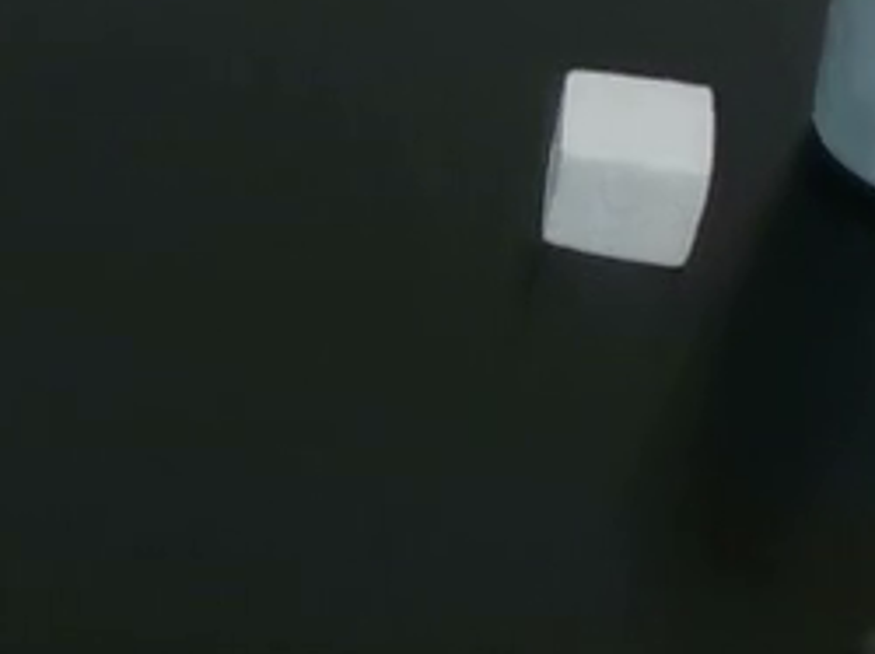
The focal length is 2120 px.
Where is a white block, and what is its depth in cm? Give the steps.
Location: (635, 138)
Endpoints: (615, 258), (645, 79)
Size in the image = sqrt((645 - 615)^2 + (258 - 79)^2) = 181 px
Actual size: about 4.3 cm
Depth = focal length * actual size / size in the image = 2120 * 4.3 / 181 = 50.4 cm
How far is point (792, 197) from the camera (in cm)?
52.0
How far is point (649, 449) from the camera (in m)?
0.444
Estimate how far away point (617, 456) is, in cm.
44.2
